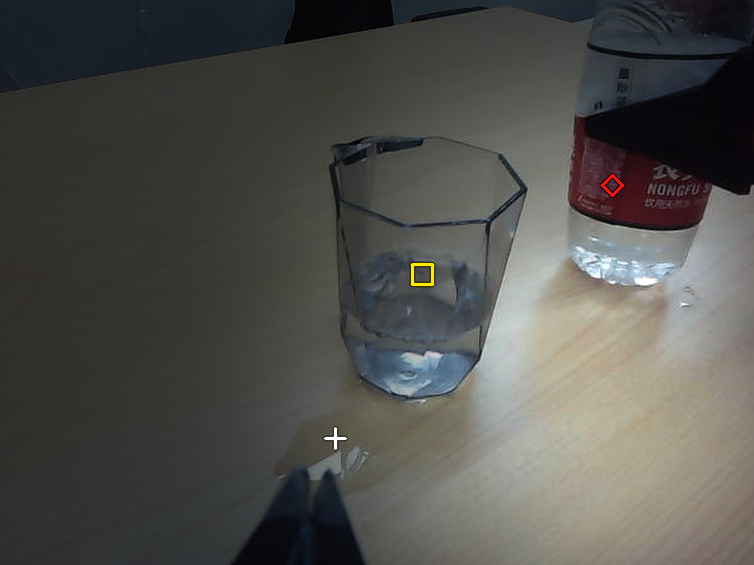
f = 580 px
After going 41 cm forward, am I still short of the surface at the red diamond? no
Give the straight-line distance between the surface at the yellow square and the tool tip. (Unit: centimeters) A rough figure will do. 14
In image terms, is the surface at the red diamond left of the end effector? no
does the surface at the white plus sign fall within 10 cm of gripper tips no
